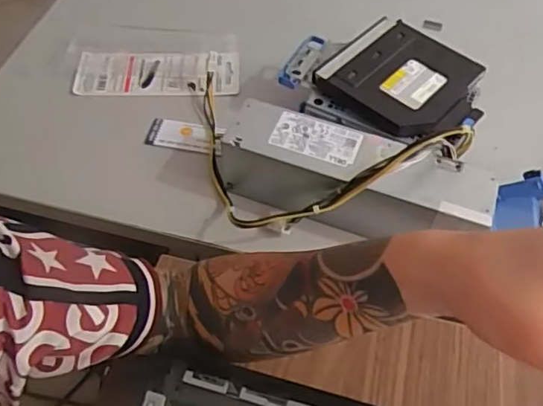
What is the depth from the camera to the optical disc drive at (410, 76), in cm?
58.4
